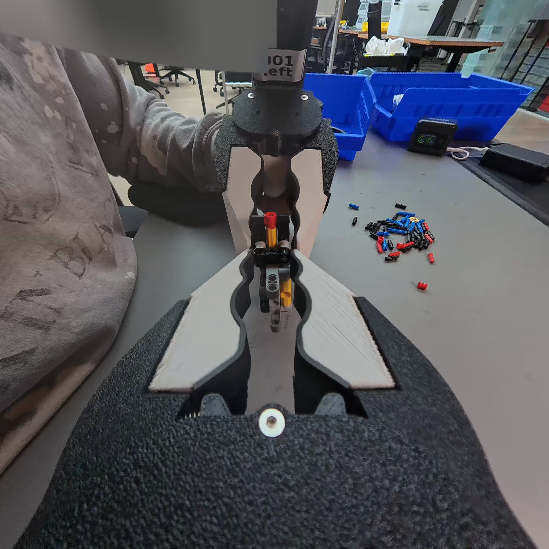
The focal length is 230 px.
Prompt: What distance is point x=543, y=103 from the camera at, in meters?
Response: 3.404 m.

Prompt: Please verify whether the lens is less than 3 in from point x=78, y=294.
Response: No.

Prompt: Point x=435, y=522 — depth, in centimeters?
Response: 3.9 cm.

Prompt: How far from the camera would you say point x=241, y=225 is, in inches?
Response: 6.3 in.

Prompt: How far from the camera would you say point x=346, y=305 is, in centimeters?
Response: 9.1 cm.

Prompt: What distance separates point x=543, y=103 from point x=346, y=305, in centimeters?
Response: 574.2 cm.

